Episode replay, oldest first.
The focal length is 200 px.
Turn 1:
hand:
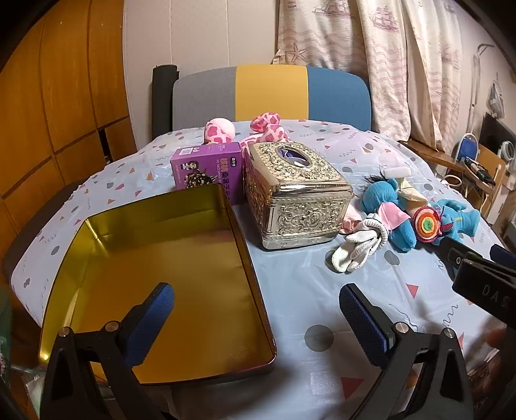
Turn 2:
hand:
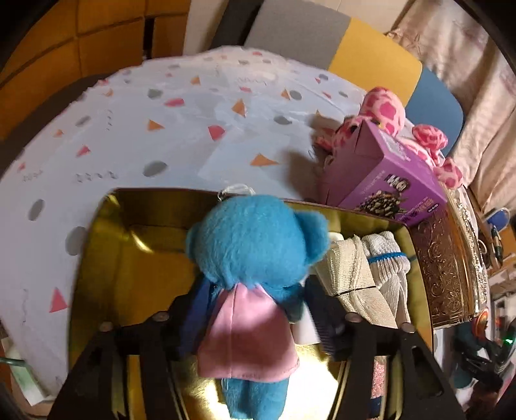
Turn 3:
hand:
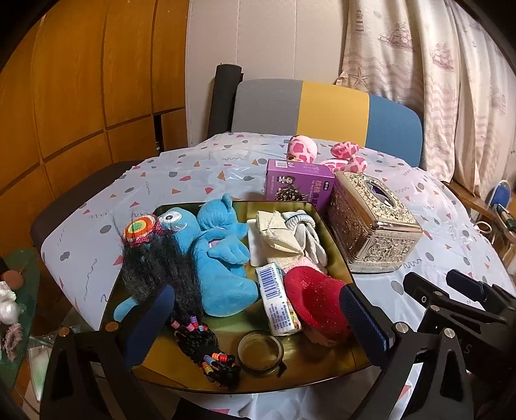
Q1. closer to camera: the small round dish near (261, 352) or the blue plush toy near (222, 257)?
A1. the small round dish

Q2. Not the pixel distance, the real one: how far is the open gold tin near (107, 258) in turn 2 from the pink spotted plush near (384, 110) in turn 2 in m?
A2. 0.334 m

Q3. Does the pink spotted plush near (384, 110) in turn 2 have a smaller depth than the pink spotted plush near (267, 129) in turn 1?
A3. yes

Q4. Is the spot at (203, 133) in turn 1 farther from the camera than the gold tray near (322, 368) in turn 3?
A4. yes

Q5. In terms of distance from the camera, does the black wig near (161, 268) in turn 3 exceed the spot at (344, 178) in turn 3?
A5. no

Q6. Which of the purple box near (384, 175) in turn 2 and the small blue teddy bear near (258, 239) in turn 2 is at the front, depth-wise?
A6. the small blue teddy bear

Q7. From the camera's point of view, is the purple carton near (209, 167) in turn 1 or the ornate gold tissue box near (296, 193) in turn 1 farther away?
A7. the purple carton

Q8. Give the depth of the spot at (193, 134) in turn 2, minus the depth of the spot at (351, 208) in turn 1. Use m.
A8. -0.071 m

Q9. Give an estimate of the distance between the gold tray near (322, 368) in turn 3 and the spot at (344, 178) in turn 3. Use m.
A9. 0.292 m

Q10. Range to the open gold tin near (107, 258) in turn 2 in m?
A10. 0.113 m

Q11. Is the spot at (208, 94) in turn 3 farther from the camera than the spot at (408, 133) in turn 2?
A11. yes

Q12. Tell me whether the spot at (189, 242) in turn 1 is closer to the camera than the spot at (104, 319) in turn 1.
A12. no

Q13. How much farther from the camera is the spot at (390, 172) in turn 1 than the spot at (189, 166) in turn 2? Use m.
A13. 0.108 m

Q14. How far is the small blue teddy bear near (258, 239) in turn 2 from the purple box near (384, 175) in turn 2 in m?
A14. 0.118 m

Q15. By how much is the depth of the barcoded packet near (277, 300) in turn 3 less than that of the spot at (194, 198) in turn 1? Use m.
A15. 0.140 m

